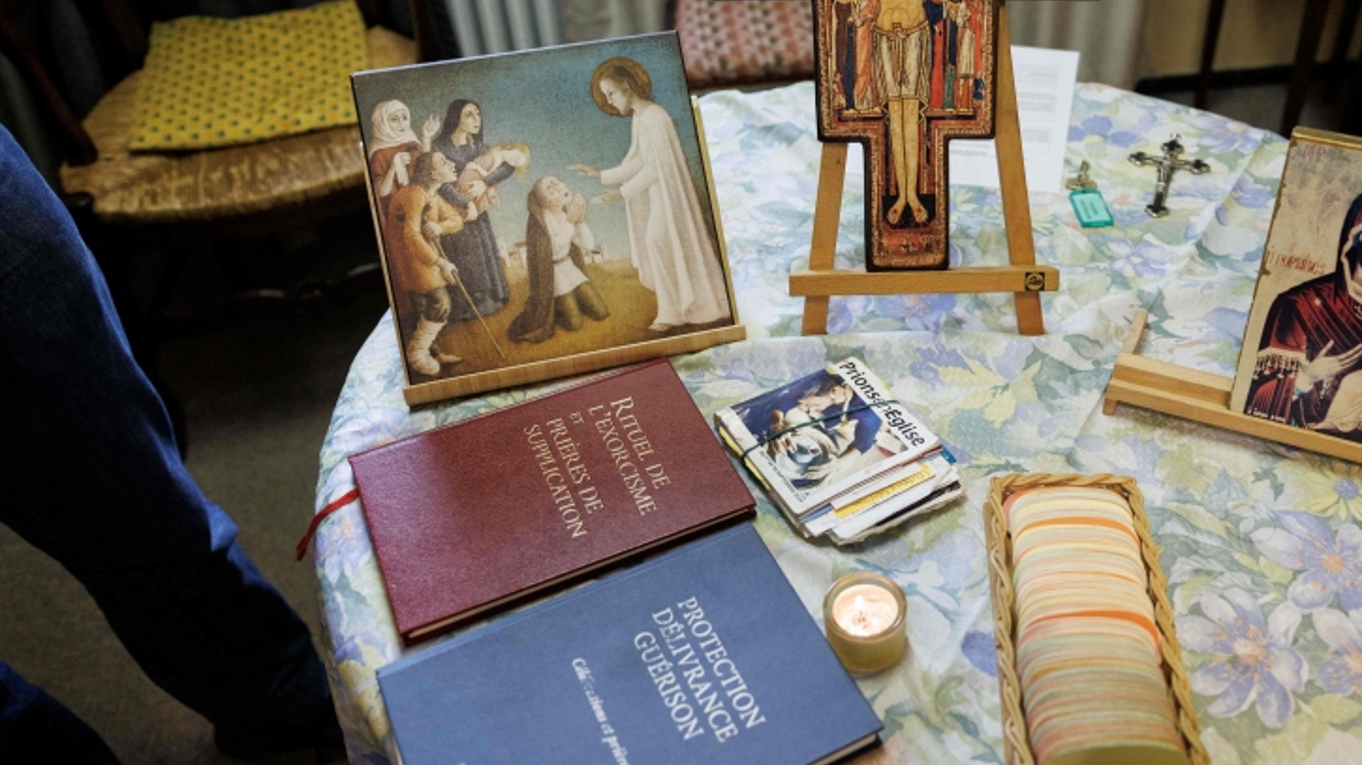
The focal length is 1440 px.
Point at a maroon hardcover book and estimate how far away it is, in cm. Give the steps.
Position in the image: (541, 493)
Endpoints: (376, 549), (714, 440)
Apparent size = sqrt((714 - 376)^2 + (549 - 440)^2) = 355 px
Real size: about 22.7 cm
Depth = focal length * real size / apparent size = 1440 * 22.7 / 355 = 92.1 cm
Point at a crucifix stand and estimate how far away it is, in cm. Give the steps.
Position in the image: (934, 281)
Endpoints: (788, 292), (1024, 194)
Apparent size = sqrt((1024 - 788)^2 + (292 - 194)^2) = 256 px
Real size: about 18.9 cm
Depth = focal length * real size / apparent size = 1440 * 18.9 / 256 = 106.3 cm
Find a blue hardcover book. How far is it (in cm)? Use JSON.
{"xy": [613, 722], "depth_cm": 78.1}
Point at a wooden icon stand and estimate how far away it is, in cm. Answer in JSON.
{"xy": [1216, 410], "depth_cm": 97.3}
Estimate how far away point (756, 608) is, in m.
0.842
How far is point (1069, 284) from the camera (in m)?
1.122
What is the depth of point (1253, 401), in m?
0.964
